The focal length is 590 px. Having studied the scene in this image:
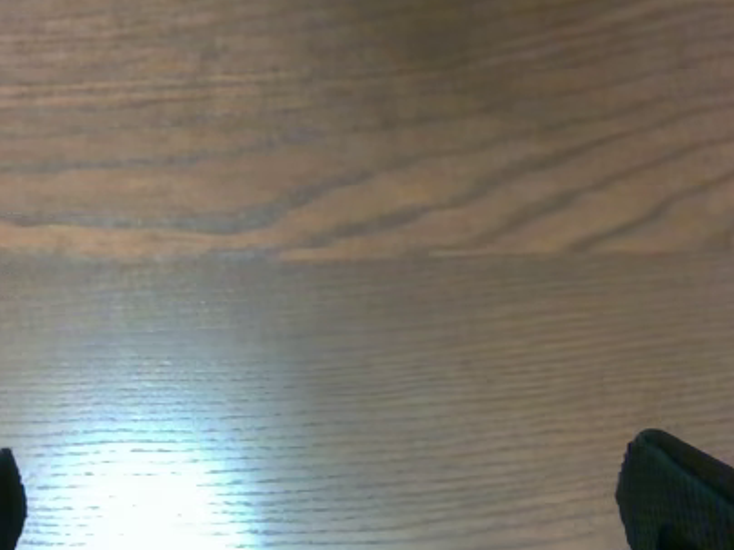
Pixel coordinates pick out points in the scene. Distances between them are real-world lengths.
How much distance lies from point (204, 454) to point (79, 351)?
7.9 centimetres

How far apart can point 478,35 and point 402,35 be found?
1.42 inches

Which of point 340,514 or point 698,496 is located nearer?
point 698,496

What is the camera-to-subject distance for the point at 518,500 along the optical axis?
29.6cm

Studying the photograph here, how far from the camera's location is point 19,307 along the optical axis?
0.887ft

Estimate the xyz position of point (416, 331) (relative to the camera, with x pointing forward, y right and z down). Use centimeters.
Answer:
(28.8, 2.3, 2.7)

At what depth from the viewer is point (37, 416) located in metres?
0.273

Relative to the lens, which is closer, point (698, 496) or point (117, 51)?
point (698, 496)

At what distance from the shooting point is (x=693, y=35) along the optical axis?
29.5 centimetres

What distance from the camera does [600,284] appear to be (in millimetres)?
295

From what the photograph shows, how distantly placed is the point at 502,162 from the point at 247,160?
12.1cm

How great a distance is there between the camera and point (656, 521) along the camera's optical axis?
0.087 meters

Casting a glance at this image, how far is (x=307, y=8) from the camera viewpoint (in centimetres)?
27.8

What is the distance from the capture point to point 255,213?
0.279 m

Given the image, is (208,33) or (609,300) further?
(609,300)

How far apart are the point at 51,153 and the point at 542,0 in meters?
0.245

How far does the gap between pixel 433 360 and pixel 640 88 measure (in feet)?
0.534

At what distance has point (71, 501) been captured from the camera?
0.276m

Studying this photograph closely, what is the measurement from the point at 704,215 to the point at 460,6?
15.3 centimetres

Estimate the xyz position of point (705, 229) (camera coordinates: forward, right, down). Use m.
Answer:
(0.299, 0.161, -0.022)

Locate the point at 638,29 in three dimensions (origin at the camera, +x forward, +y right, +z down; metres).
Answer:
(0.292, 0.128, -0.116)
